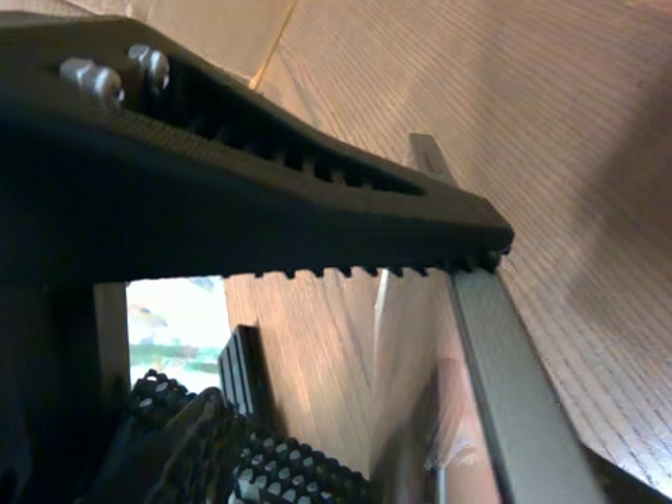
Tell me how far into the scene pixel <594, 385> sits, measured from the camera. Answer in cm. approx. 19.2 centimeters
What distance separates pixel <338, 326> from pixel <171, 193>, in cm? approx. 32.2 centimeters
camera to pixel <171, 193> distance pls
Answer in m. approx. 0.047 meters
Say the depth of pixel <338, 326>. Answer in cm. approx. 36.2 centimeters
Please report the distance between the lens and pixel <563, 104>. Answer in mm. approx. 237 millimeters
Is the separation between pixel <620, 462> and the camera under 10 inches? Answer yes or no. yes
